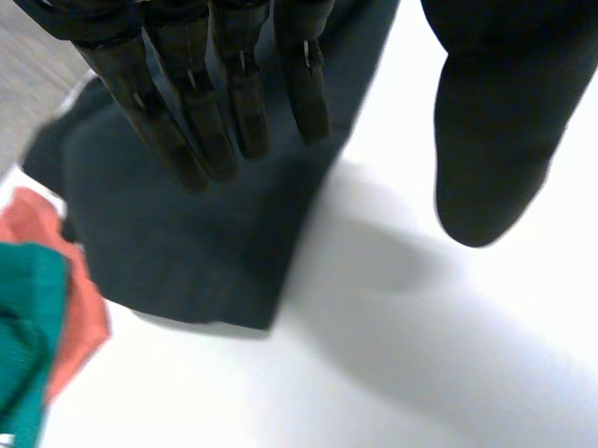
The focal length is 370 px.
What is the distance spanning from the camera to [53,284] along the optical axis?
283mm

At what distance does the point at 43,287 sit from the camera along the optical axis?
284 mm

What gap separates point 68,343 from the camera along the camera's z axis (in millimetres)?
254

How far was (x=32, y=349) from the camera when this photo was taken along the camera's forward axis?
24.8 centimetres

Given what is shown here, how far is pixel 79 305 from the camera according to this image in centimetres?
26.7

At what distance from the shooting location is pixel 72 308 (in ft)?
0.886
